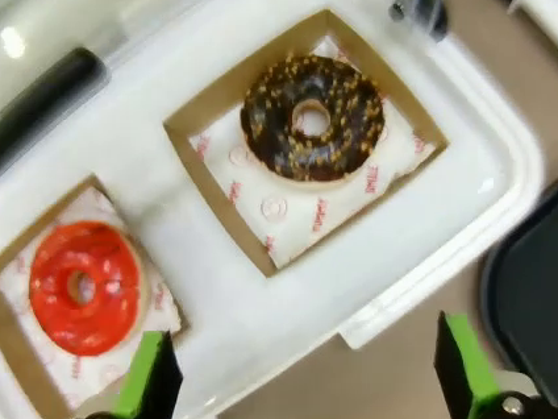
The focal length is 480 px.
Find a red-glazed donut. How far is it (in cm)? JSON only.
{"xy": [87, 278], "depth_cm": 31.0}
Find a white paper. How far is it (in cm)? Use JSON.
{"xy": [80, 377], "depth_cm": 32.2}
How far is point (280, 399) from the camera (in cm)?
30.2
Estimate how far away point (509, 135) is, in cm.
28.9
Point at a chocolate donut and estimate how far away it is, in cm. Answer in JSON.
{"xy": [303, 83], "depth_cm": 30.2}
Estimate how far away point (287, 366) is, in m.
0.29
